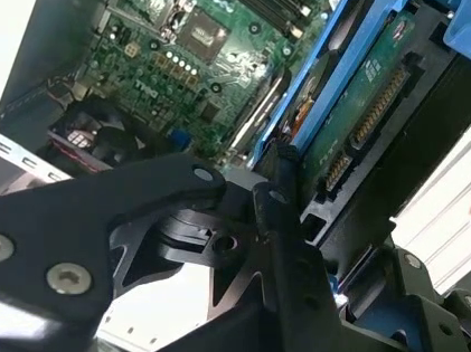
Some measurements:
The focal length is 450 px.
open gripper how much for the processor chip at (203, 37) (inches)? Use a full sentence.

A gripper closing on the processor chip at (203, 37) needs an opening of about 1.6 in.

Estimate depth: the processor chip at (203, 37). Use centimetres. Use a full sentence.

From the lens, the processor chip at (203, 37) is about 44.5 cm away.

